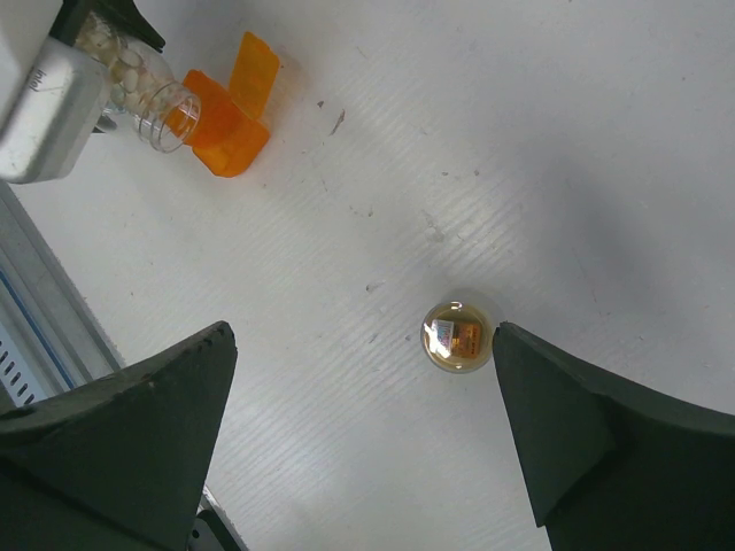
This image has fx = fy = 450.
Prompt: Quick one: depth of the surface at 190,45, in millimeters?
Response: Roughly 290 millimeters from the viewpoint.

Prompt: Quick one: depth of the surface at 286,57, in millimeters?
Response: Roughly 269 millimeters from the viewpoint.

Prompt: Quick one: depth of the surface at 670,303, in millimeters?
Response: Roughly 212 millimeters from the viewpoint.

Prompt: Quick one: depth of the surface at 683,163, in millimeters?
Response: Roughly 207 millimeters from the viewpoint.

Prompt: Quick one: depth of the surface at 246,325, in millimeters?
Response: Roughly 291 millimeters from the viewpoint.

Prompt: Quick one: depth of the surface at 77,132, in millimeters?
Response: Roughly 131 millimeters from the viewpoint.

